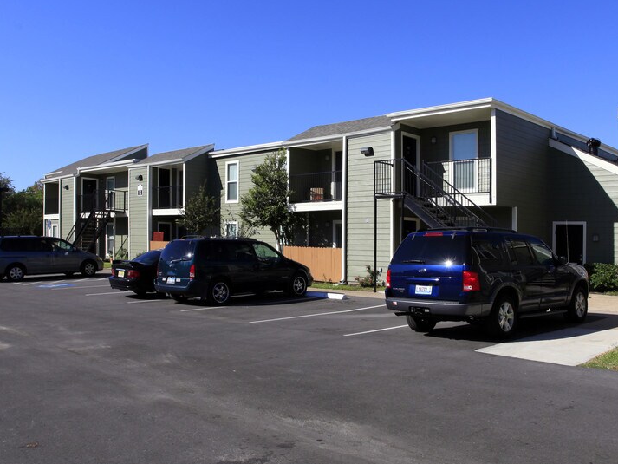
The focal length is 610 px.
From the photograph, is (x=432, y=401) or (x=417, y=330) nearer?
(x=432, y=401)

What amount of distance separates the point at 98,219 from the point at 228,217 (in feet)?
34.4

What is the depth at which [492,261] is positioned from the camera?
9957 mm

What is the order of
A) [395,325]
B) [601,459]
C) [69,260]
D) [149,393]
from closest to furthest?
[601,459]
[149,393]
[395,325]
[69,260]

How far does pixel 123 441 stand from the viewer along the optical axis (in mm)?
5240

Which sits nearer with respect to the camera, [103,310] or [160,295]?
[103,310]

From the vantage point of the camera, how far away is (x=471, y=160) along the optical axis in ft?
63.0

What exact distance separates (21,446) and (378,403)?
10.4 ft

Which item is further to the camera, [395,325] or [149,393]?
[395,325]

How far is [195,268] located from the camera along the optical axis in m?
15.3

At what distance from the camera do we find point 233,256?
1604cm

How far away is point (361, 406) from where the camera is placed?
620cm

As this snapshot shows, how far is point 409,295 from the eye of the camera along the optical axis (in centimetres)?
1024

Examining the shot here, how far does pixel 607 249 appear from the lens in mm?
18750

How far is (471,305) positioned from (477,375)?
2.26 meters

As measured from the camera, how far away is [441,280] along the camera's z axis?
979 centimetres

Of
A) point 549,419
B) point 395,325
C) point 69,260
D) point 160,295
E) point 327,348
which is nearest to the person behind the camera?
point 549,419

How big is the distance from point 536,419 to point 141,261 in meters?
14.2

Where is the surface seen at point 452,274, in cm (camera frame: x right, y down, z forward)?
(229, 68, 967)

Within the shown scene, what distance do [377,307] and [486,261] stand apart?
5.53 meters

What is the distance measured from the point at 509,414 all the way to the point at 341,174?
18196 mm

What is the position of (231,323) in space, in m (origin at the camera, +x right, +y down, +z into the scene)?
(-1.49, 1.78, 12.39)

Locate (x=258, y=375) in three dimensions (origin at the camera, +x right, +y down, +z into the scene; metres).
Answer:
(-0.59, 1.74, 7.67)
